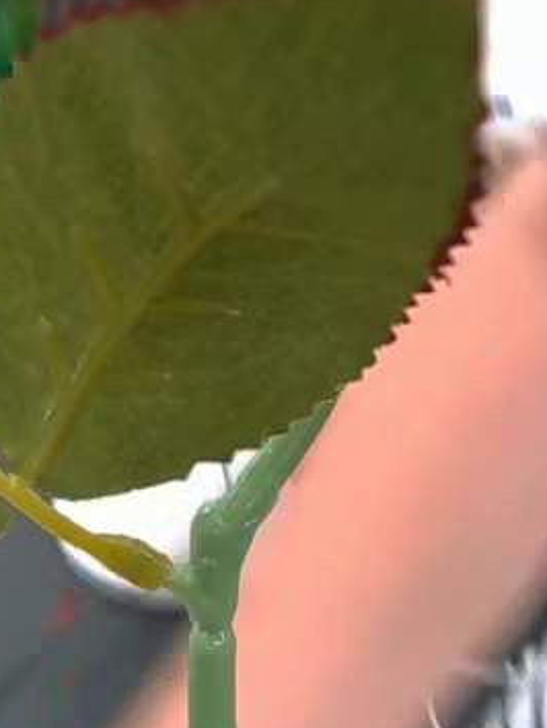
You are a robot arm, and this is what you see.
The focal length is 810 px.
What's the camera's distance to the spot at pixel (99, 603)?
Looks like 27.1 inches.
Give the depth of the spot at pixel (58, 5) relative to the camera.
The spot at pixel (58, 5) sits about 39.2 inches away.
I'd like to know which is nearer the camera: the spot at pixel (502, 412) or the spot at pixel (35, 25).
the spot at pixel (502, 412)
